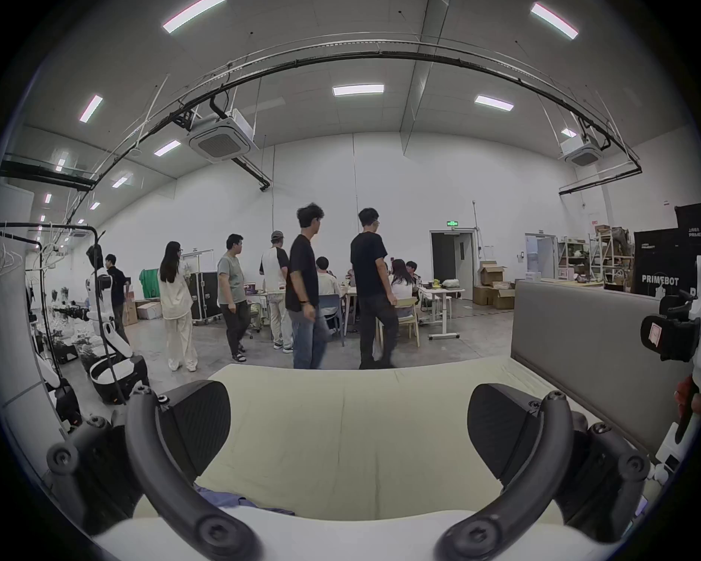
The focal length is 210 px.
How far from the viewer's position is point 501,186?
18.238ft

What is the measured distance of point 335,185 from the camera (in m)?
5.926

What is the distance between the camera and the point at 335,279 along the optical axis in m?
3.163

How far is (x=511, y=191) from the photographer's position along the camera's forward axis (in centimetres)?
554.0

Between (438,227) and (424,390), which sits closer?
(424,390)

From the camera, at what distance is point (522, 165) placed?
17.708 ft

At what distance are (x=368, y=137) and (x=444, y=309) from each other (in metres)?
5.755

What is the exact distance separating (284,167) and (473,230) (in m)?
6.213

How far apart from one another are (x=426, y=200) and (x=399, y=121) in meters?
2.636

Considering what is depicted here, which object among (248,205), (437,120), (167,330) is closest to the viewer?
(167,330)

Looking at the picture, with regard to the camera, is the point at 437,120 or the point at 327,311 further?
the point at 437,120

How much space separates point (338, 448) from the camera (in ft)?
2.008

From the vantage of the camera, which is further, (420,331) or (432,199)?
(432,199)

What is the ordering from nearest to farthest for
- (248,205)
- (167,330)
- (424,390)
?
1. (424,390)
2. (167,330)
3. (248,205)

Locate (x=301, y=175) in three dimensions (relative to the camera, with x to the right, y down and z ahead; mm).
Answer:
(-1508, -3259, 5961)

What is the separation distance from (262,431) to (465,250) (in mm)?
7005

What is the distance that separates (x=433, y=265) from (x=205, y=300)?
6229 mm

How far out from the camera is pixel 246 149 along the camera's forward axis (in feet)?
9.649

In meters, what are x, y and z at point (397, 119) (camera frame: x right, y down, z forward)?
(1.399, -4.818, 5.061)

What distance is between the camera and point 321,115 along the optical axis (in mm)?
4738

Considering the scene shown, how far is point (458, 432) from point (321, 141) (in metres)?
7.414

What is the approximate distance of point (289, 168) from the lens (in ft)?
19.574

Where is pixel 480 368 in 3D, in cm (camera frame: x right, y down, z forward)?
(79.1, 53.8, 106.5)
